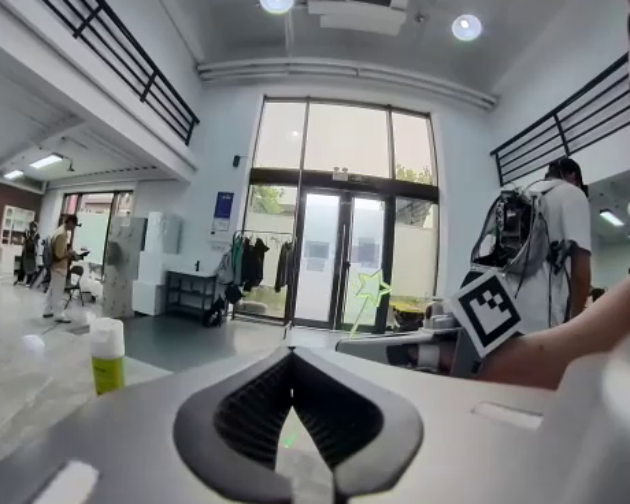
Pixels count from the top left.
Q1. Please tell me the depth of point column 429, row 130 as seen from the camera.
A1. around 12.3 feet

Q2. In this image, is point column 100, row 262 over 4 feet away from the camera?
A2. yes

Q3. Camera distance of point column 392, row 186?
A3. around 11.7 feet

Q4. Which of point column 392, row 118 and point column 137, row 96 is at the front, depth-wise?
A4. point column 137, row 96

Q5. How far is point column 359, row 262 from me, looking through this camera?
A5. around 11.6 feet

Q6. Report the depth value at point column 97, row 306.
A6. around 8.6 feet

